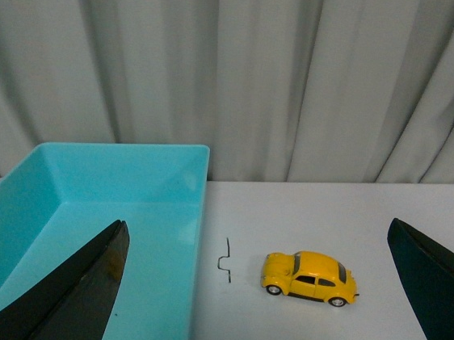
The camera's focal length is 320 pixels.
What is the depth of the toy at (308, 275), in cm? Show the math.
Physical span ≈ 10.2 cm
Edges: (264, 267), (356, 285)
Span in the image = √((356 - 264)² + (285 - 267)²) = 94 px
Depth = focal length · physical span / span in the image = 320 · 10.2 / 94 = 34.7 cm
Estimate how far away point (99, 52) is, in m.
0.434
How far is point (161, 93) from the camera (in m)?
0.450
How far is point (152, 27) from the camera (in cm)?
40.1
